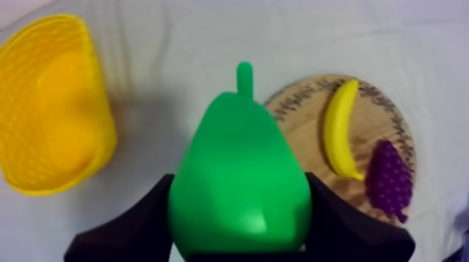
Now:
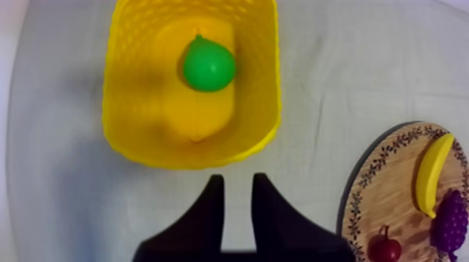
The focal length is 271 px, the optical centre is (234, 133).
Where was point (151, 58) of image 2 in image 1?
[35, 110]
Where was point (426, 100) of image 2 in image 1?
[317, 52]
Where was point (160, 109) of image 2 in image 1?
[52, 150]
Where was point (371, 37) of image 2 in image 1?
[232, 9]
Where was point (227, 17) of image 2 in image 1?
[77, 52]
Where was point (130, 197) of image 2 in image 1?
[60, 227]
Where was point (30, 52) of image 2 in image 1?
out of view
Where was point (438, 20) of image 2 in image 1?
out of view
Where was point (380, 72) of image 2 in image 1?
[248, 42]
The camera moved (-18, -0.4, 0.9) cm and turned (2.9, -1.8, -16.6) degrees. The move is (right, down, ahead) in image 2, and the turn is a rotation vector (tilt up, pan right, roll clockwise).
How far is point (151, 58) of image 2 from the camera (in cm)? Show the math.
In image 1: (35, 110)
Lens distortion: too large to triangulate
Depth by eye ≈ 36.4 cm
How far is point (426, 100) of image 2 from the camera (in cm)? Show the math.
In image 1: (317, 52)
Lens distortion: too large to triangulate
Depth by eye ≈ 41.0 cm
